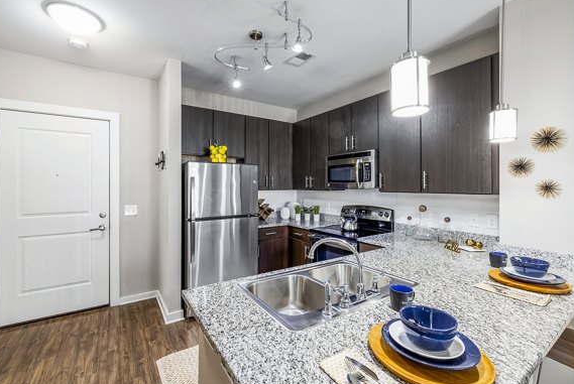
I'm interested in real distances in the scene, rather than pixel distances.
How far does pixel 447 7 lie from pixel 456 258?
1.75 metres

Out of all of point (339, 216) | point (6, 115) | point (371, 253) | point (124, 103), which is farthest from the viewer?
point (339, 216)

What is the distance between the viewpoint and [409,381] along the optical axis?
69 cm

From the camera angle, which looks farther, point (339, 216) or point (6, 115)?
point (339, 216)

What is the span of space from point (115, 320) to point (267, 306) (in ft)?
8.07

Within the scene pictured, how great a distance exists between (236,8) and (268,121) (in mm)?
1896

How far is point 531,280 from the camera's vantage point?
4.25 feet

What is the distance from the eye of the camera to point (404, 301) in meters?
1.05

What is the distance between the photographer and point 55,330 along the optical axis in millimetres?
2575

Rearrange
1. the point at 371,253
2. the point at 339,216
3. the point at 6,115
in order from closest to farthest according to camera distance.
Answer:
the point at 371,253, the point at 6,115, the point at 339,216

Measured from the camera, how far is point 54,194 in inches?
111

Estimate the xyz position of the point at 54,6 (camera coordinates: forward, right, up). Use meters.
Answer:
(1.92, -1.59, 1.27)

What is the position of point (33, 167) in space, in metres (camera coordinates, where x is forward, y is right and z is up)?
(2.71, -2.47, 0.23)

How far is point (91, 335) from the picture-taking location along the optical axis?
2488 millimetres

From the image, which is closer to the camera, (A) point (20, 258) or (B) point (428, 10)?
(B) point (428, 10)

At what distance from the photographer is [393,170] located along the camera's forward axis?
271 centimetres

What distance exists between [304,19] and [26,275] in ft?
11.4

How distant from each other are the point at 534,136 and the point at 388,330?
5.84 ft

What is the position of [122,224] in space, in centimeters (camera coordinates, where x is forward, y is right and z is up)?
(315, -187, -37)

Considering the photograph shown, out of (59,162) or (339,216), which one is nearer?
(59,162)

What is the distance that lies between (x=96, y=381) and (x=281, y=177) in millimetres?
2841

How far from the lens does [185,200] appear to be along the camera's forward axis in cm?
284

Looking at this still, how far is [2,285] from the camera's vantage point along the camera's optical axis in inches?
103
